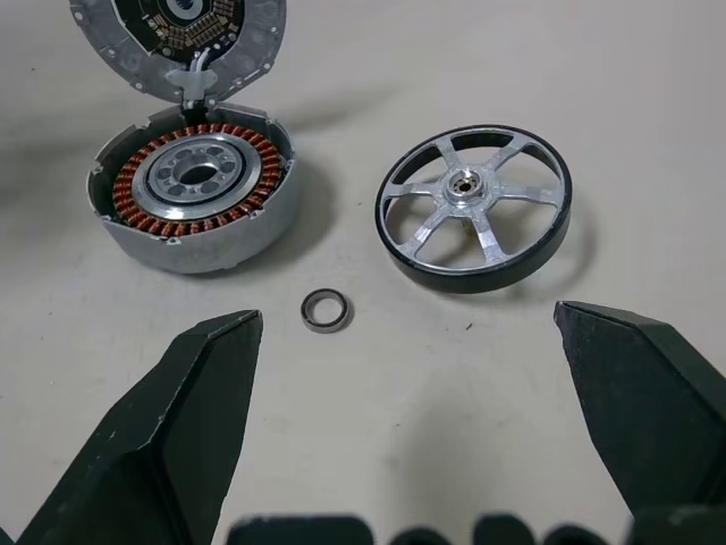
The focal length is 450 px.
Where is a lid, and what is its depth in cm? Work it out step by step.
Pixel: (183, 51)
Endpoints: (98, 53), (277, 53)
Span in the image = 277 - 98 = 179 px
Actual span ≈ 8.0 cm
Depth = focal length * actual span / span in the image = 450 * 8.0 / 179 = 20.1 cm
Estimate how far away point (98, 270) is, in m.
0.201
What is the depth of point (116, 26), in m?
0.191
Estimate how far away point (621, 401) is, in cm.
7.8
